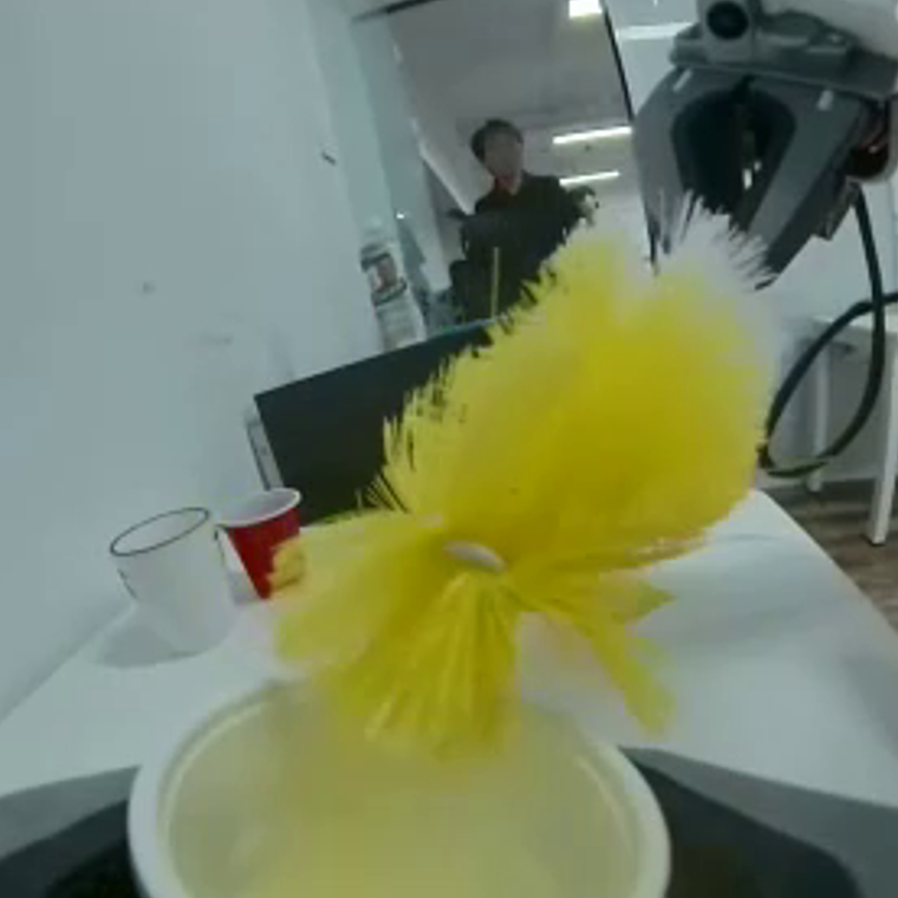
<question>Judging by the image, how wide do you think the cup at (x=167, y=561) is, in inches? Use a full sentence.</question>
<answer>The cup at (x=167, y=561) measures 2.7 in across.</answer>
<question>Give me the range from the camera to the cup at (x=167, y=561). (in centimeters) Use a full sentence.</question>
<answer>Looking through the camera, the cup at (x=167, y=561) is about 31.1 cm away.</answer>
